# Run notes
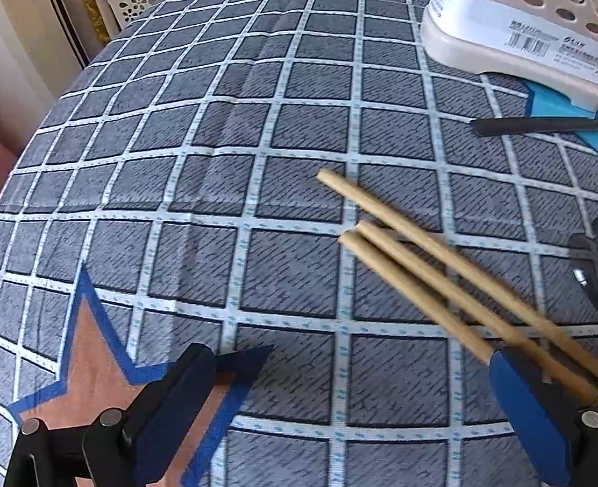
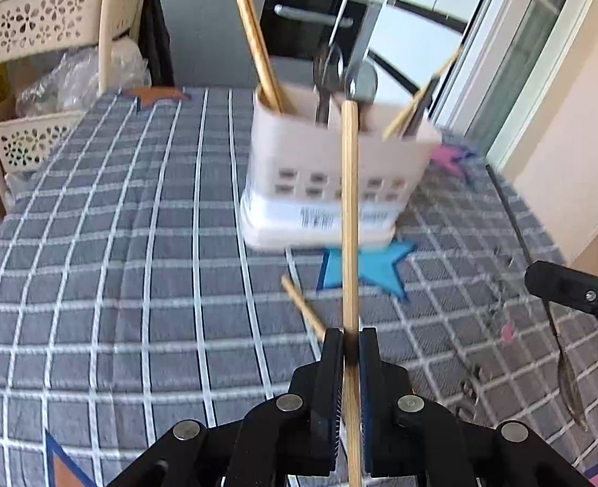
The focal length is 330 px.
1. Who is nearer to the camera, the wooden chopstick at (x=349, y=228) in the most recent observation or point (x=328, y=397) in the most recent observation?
It looks like point (x=328, y=397) in the most recent observation is nearer.
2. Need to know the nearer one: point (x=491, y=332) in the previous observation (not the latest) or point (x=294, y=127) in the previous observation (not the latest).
The closer one is point (x=491, y=332) in the previous observation (not the latest).
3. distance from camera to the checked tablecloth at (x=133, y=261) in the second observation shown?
267 mm from the camera.
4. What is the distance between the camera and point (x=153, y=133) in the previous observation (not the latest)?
Roughly 171 mm from the viewpoint.
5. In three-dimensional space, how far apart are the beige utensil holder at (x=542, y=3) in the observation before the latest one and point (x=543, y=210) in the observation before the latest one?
It's about 127 mm.
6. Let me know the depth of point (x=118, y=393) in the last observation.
187 mm.
